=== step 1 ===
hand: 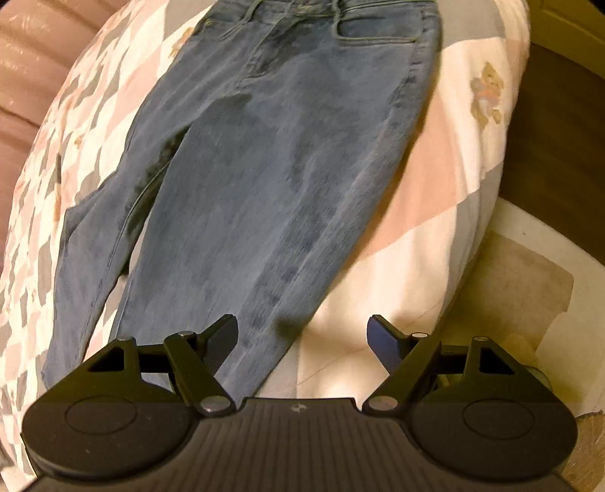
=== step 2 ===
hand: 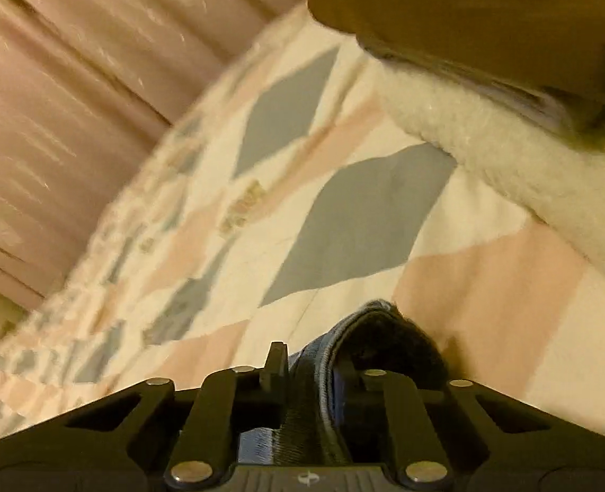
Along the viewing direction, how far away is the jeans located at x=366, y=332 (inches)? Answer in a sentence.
The jeans located at x=366, y=332 are at a depth of 5.6 in.
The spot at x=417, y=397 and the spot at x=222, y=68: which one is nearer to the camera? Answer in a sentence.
In the comparison between the spot at x=417, y=397 and the spot at x=222, y=68, the closer to the camera is the spot at x=417, y=397.
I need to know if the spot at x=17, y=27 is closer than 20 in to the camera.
No.
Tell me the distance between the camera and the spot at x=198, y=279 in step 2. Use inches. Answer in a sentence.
Looking through the camera, the spot at x=198, y=279 in step 2 is about 18.2 in away.
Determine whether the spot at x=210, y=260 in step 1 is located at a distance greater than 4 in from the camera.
Yes.
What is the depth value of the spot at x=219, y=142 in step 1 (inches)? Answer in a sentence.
In camera coordinates, the spot at x=219, y=142 in step 1 has a depth of 10.3 in.
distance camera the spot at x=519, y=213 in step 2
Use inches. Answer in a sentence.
The picture puts the spot at x=519, y=213 in step 2 at a depth of 7.6 in.
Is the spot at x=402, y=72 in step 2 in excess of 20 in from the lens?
No.
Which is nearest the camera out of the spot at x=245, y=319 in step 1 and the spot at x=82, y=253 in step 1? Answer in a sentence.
Between the spot at x=245, y=319 in step 1 and the spot at x=82, y=253 in step 1, the one that comes first in depth is the spot at x=245, y=319 in step 1.
